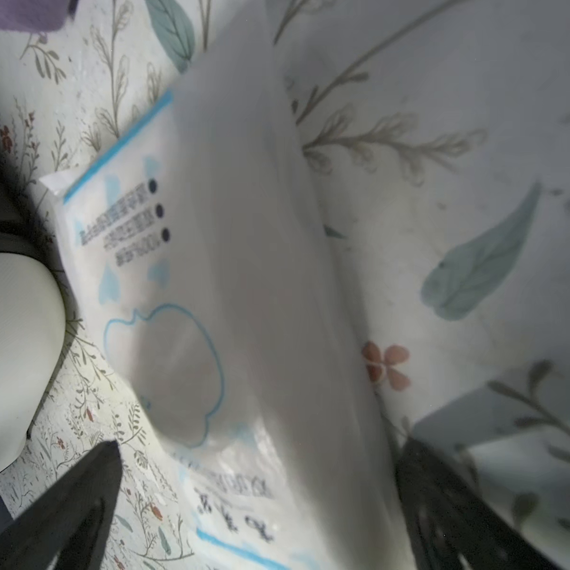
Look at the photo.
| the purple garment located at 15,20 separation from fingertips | 15.4 centimetres |
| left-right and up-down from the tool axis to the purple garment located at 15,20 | left by 8.0 centimetres; up by 11.1 centimetres |
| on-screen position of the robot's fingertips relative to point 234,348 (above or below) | below |
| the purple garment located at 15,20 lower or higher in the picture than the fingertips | higher |
